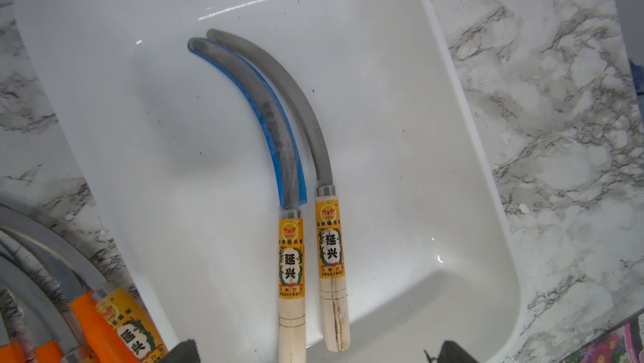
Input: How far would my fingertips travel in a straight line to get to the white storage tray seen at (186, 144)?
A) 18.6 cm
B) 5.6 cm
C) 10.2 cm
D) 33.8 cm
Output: A
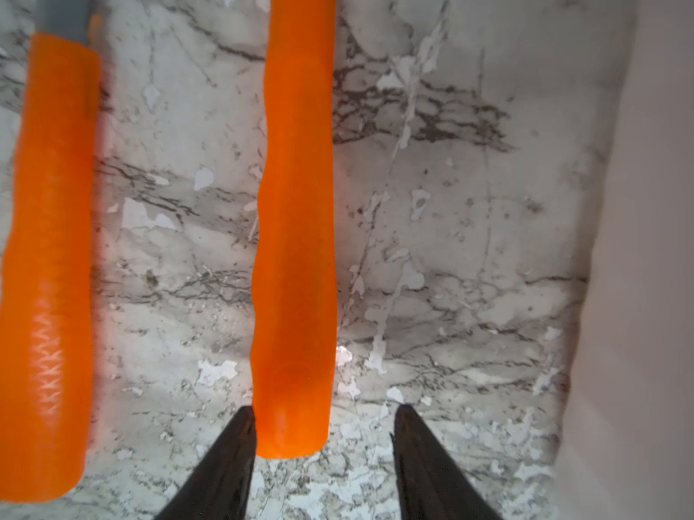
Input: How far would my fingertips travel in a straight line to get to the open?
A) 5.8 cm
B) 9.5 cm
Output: B
